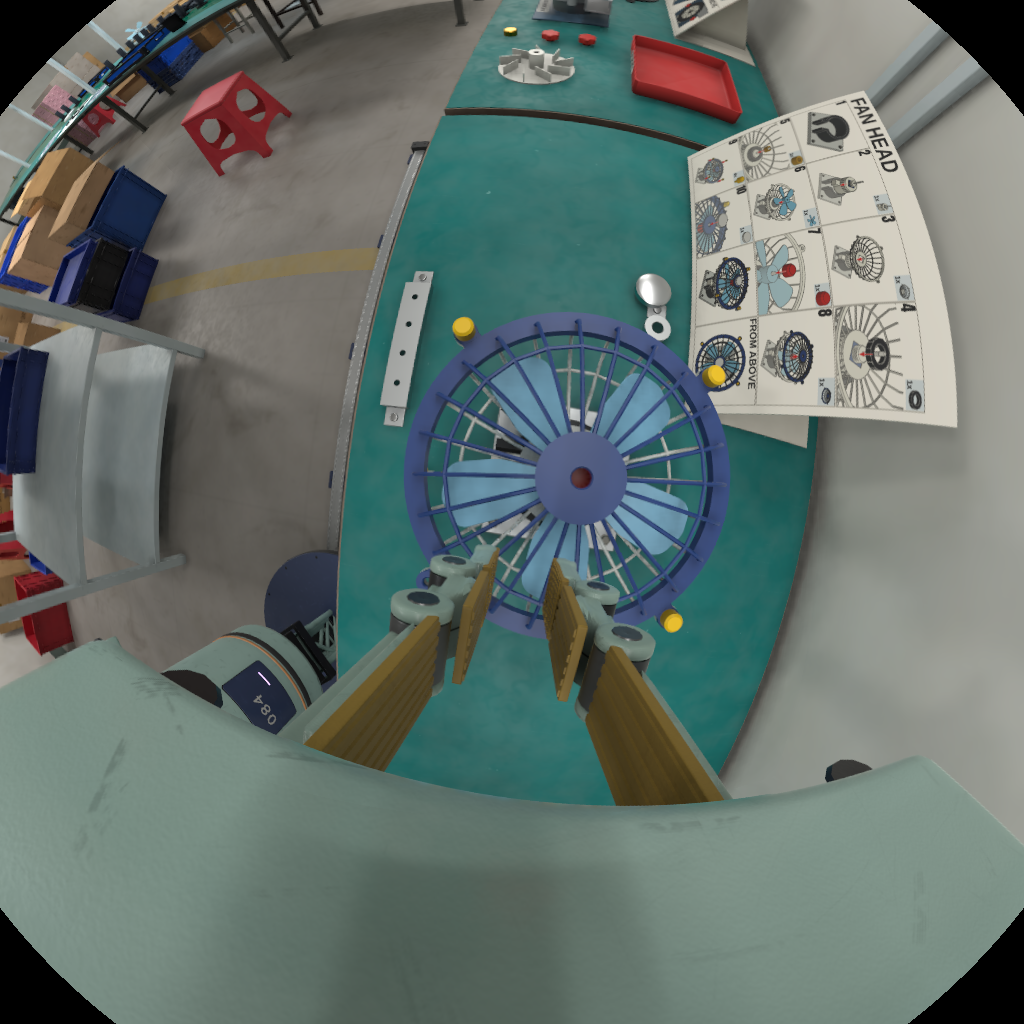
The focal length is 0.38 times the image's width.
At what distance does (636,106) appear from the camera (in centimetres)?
36.0

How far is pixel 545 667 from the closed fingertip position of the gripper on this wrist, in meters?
0.301

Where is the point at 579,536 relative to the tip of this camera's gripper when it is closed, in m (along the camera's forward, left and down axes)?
(0.056, -0.040, -0.025)

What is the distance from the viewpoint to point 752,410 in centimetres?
33.0

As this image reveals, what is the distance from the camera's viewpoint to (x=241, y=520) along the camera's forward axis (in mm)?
1268

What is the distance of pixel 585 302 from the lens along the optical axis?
0.407 m

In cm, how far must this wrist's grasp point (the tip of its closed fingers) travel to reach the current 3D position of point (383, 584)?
30.5

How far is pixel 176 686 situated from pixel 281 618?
1239mm

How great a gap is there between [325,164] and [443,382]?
1827 mm

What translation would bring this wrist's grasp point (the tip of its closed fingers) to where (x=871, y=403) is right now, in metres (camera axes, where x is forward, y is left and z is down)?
(0.023, -0.296, -0.132)

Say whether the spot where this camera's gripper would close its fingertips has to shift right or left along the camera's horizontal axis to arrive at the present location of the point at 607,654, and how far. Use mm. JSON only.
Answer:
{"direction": "right", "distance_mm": 25}

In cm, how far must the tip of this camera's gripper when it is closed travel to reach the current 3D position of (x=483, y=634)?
28.0

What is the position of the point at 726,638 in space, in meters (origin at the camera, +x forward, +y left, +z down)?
(0.441, -0.282, 0.166)

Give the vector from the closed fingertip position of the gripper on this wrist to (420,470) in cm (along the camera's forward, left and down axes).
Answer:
(9.3, 7.4, -7.3)

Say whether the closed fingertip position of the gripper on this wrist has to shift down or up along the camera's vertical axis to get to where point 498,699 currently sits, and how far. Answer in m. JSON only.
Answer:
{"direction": "down", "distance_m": 0.199}

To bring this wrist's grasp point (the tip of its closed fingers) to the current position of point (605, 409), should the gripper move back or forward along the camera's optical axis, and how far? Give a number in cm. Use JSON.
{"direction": "forward", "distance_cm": 9.3}

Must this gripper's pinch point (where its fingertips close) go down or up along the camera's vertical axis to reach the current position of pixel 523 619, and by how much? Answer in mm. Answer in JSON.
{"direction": "down", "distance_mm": 43}

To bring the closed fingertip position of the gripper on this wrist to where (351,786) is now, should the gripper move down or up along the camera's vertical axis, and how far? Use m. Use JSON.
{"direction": "up", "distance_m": 0.020}

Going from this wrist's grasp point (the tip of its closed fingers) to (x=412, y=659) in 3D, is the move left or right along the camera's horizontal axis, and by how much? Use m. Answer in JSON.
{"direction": "left", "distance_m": 0.030}

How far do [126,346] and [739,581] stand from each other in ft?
8.736
